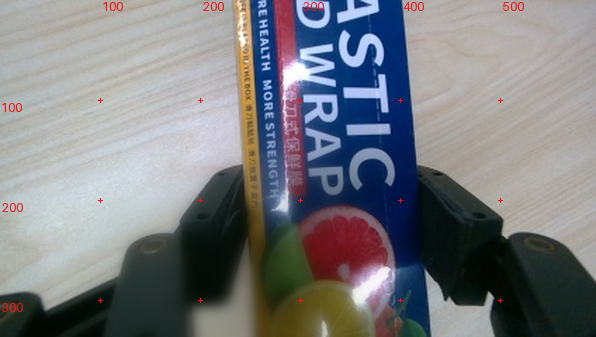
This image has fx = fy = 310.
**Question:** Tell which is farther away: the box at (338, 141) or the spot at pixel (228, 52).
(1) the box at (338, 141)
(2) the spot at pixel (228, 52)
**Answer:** (2) the spot at pixel (228, 52)

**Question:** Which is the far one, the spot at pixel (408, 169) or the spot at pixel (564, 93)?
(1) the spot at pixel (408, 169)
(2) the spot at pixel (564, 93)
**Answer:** (2) the spot at pixel (564, 93)

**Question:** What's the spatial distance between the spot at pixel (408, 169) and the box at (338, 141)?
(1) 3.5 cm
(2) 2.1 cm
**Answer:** (2) 2.1 cm

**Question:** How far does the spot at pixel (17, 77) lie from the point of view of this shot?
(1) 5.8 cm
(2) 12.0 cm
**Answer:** (2) 12.0 cm

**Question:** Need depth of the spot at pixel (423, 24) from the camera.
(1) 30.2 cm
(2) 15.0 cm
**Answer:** (2) 15.0 cm

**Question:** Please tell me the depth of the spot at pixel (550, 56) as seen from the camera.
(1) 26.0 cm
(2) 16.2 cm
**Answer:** (2) 16.2 cm

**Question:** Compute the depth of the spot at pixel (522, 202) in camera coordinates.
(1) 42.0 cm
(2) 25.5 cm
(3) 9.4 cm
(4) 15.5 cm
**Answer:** (4) 15.5 cm

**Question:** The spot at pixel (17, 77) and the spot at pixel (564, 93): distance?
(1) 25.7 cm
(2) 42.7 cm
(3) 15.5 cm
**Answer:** (1) 25.7 cm

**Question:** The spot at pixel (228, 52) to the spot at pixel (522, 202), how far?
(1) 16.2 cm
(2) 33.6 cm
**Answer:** (1) 16.2 cm

